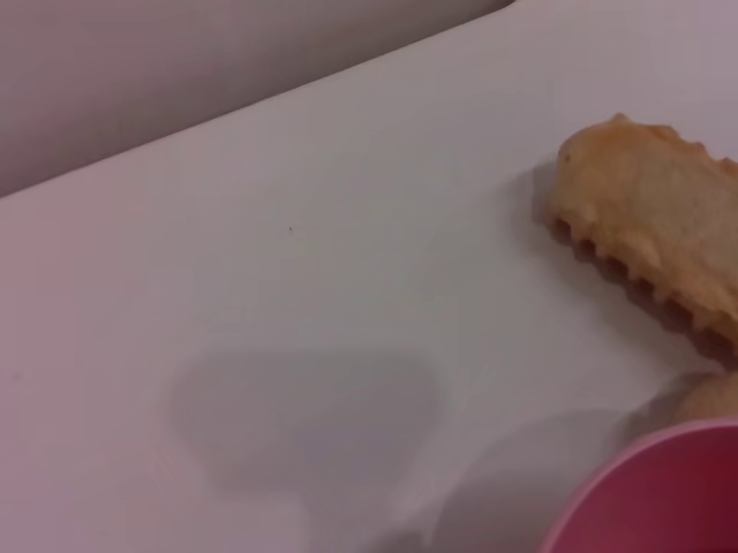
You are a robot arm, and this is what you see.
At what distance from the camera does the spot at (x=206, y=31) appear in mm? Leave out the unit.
337

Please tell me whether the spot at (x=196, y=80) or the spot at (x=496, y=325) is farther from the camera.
spot at (x=196, y=80)

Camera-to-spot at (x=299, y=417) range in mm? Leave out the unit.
268

